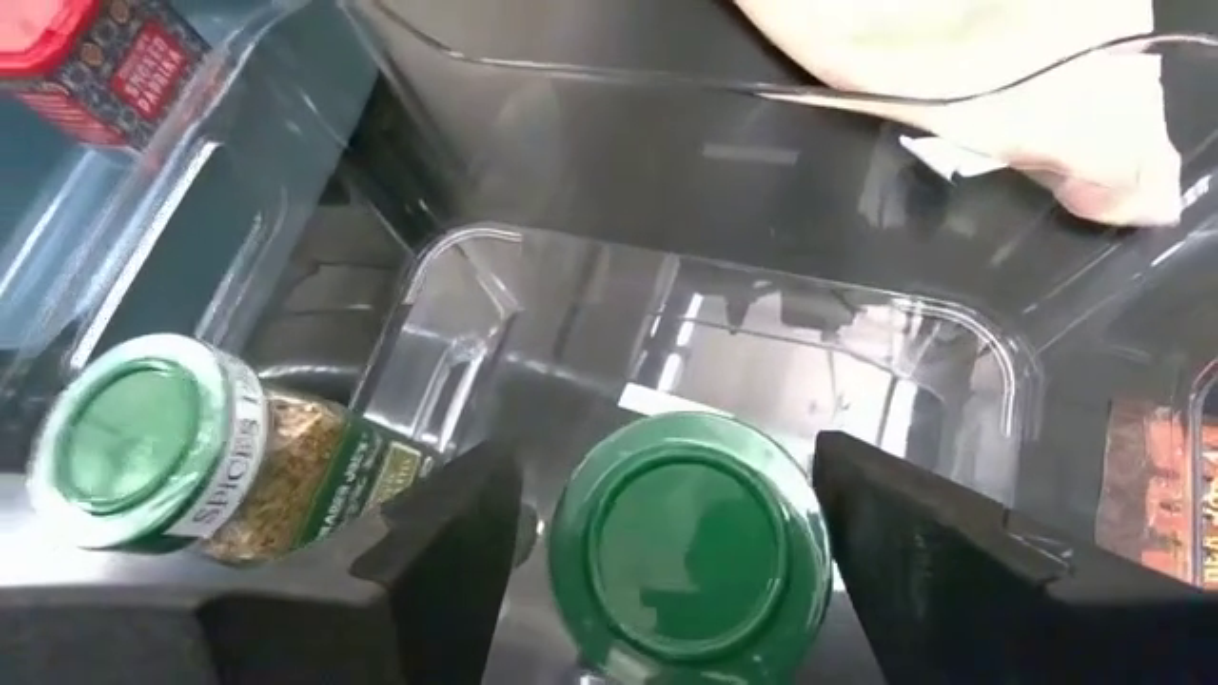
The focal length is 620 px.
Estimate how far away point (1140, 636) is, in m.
0.05
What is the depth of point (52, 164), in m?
0.32
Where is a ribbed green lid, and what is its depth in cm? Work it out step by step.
Pixel: (689, 545)
Opposite edges: (547, 548), (828, 548)
Span in pixels = 828 - 547 = 281 px
Real span ~ 4.5 cm
Distance from the camera = focal length * real span / span in pixels = 620 * 4.5 / 281 = 9.9 cm
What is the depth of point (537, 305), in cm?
24.4
